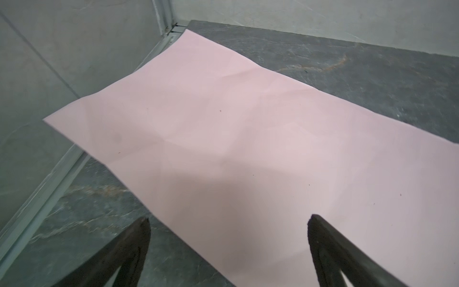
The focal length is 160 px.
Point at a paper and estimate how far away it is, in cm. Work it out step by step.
Position in the image: (248, 124)
Opposite edges: (221, 274), (302, 83)
Size in the image = √((302 − 221)² + (274 − 83)²) = 207 px
True size ≈ 26.6 cm
Distance from the camera = focal length × true size ÷ size in the image = 160 × 26.6 ÷ 207 = 20.6 cm
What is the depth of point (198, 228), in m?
0.155
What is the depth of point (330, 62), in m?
0.305
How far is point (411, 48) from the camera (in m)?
0.348
